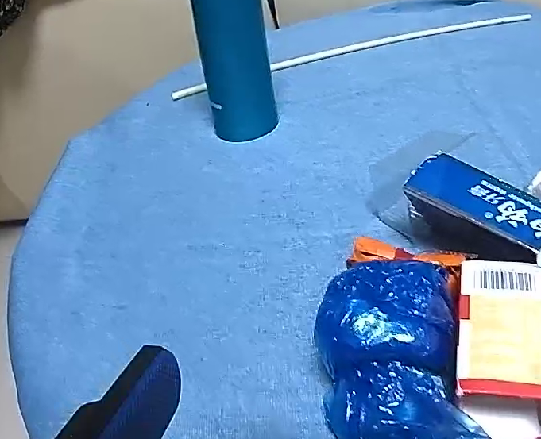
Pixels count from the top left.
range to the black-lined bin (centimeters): No black-lined bin in this image.
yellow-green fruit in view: No.
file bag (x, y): Not found.
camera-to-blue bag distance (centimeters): 19.4
